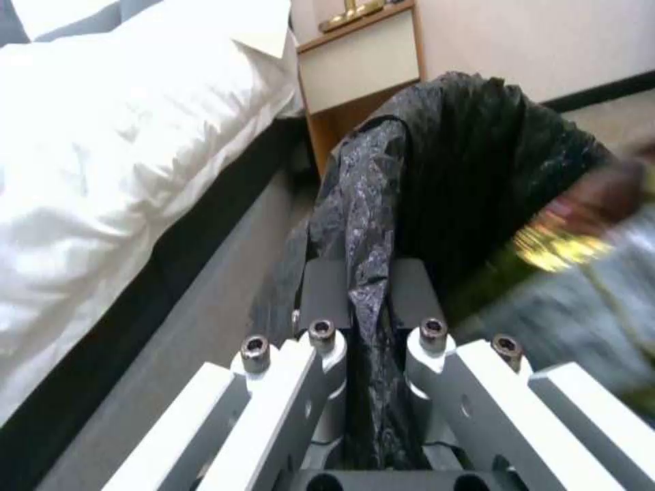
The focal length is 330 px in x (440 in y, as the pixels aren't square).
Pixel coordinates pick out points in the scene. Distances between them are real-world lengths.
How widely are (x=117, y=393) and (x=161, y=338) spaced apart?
96 mm

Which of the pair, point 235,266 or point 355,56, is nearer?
point 235,266

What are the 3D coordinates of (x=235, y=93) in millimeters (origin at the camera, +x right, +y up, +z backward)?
(-219, 273, -780)

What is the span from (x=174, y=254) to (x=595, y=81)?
4.727 ft

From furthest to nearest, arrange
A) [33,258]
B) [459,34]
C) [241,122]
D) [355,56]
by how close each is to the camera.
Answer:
[459,34], [355,56], [241,122], [33,258]

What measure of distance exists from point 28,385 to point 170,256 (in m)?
0.270

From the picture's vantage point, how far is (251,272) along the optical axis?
853 millimetres

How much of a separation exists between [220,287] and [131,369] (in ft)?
0.753

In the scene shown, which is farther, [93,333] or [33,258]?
[93,333]

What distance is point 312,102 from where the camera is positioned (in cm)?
112.1

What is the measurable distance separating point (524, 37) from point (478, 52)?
0.500 feet

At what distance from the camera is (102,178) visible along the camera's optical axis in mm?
462

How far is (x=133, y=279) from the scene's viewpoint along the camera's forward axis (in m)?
0.528

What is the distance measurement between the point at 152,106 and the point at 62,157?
0.182m

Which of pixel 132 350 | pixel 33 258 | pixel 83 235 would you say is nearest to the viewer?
pixel 33 258

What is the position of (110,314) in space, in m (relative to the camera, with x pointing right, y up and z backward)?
(-0.320, -0.071, -0.487)

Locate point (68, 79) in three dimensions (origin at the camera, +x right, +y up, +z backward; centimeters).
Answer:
(-36.3, 17.8, -46.3)

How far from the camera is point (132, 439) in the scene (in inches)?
19.89

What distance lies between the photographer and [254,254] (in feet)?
2.893

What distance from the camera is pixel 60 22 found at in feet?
4.335

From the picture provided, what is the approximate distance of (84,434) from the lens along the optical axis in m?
0.449

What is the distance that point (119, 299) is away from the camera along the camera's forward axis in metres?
0.503
